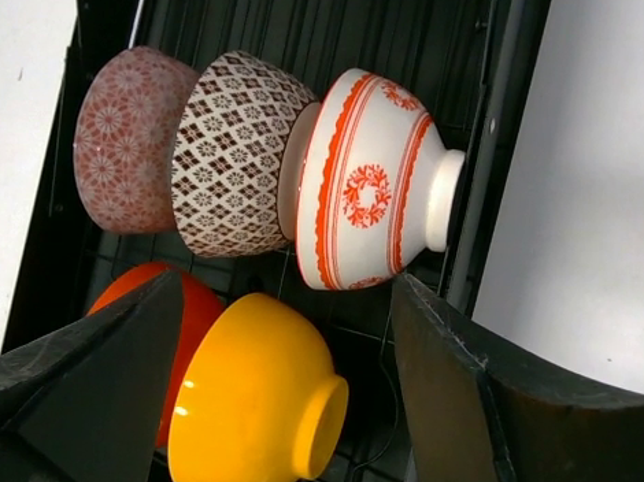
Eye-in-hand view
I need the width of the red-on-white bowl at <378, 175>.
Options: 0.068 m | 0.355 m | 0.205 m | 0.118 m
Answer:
0.068 m
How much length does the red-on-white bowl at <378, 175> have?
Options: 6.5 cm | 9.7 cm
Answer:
9.7 cm
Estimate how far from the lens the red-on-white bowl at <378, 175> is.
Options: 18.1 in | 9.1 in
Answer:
9.1 in
